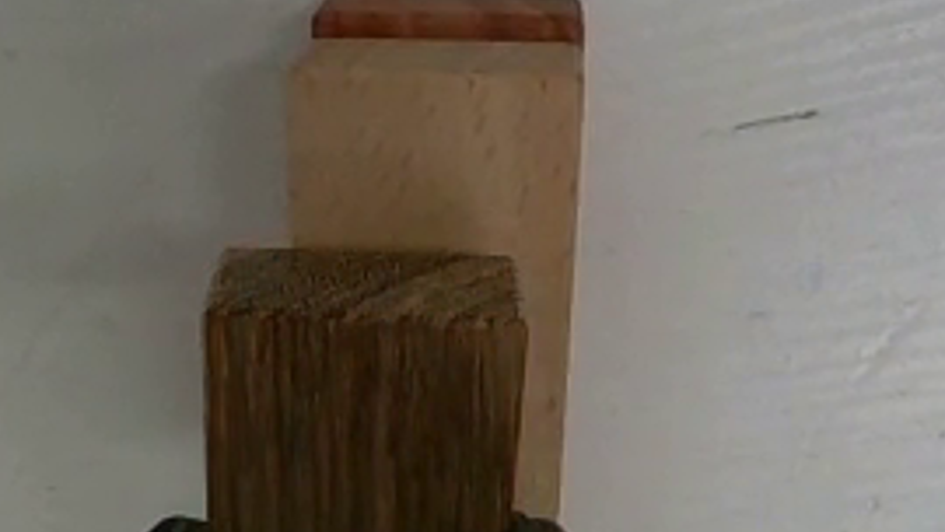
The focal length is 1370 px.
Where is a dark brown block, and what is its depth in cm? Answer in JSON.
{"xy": [365, 372], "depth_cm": 12.9}
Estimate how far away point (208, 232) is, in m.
0.175
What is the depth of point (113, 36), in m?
0.165
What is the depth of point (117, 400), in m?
0.187
